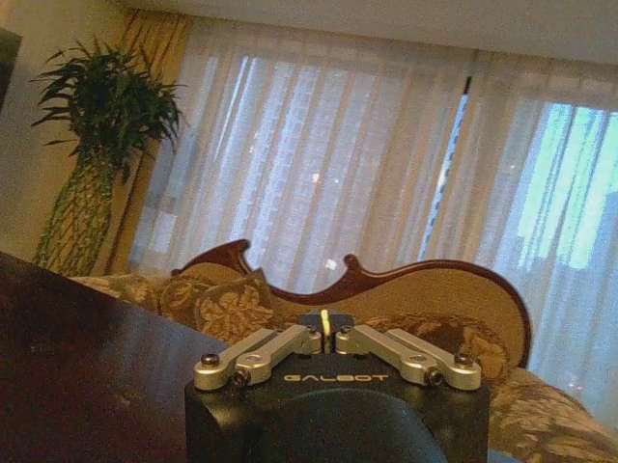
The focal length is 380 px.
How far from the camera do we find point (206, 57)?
2755 millimetres

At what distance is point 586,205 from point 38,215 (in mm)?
3466

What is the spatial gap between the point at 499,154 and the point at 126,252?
8.310 feet

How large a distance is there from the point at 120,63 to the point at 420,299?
186.0 centimetres

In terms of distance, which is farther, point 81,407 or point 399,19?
point 399,19

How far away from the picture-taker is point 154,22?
8.926 ft

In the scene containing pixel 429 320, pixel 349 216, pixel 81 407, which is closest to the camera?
pixel 81 407

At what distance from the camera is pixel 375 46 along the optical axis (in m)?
2.411

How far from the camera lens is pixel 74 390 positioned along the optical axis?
1.092 ft

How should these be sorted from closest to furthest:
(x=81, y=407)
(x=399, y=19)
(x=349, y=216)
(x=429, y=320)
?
1. (x=81, y=407)
2. (x=429, y=320)
3. (x=399, y=19)
4. (x=349, y=216)

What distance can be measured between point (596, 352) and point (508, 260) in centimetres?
62.7

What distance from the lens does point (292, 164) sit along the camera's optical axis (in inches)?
98.36

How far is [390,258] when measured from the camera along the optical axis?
229.1 centimetres

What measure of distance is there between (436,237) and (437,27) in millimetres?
1146

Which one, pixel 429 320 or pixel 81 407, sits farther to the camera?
pixel 429 320

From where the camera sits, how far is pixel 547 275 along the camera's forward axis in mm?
2070

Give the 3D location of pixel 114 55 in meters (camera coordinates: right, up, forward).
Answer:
(-1.002, 0.943, 1.955)

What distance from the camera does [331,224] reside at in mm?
2400

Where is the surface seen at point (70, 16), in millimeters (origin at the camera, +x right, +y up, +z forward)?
(-1535, 1425, 2430)

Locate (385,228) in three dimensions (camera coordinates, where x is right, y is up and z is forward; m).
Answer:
(0.491, 0.041, 2.310)

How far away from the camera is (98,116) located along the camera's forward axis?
1877mm

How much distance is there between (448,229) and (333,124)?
0.975 m
